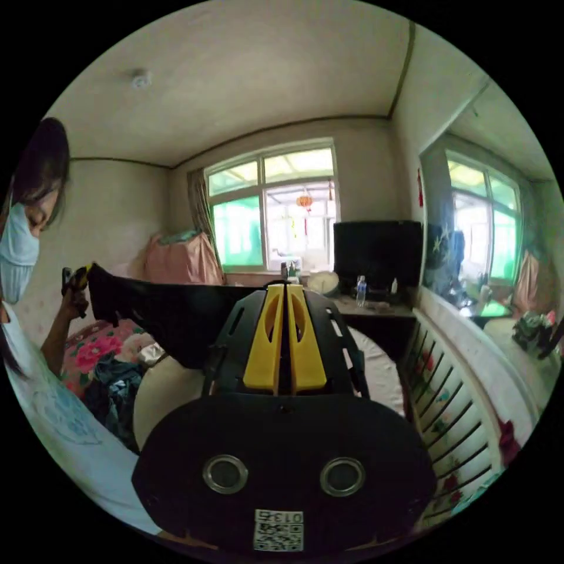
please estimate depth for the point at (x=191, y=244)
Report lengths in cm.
205.1cm
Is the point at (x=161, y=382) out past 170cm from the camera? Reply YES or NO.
NO
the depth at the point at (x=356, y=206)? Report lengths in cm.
159.7cm
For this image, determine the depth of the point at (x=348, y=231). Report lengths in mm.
1572mm
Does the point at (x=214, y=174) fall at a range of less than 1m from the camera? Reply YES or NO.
NO
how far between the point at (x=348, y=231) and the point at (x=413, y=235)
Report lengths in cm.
64.9cm
